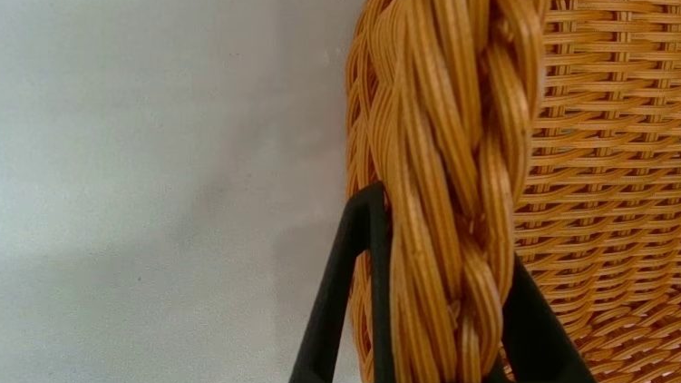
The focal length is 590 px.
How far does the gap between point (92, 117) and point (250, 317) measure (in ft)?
0.25

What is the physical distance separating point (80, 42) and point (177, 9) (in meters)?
0.02

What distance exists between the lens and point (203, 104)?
15.8cm

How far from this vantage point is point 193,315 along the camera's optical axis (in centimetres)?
17.5

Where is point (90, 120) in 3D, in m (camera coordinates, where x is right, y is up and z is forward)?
(-0.061, 0.017, 0.147)

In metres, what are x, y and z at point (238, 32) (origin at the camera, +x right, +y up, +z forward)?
(-0.026, 0.041, 0.156)

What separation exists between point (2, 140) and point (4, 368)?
0.06 m

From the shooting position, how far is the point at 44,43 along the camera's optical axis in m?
0.14

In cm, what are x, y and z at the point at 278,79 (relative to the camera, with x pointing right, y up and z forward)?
(-1.7, 3.1, 16.4)

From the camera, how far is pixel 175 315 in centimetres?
17.3

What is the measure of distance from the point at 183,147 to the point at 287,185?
32mm

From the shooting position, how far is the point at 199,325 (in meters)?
0.18

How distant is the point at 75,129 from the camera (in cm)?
14.6

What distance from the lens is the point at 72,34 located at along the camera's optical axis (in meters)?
0.14

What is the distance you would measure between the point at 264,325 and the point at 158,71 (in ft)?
0.28

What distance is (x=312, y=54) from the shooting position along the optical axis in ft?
0.55

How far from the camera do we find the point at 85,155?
149mm
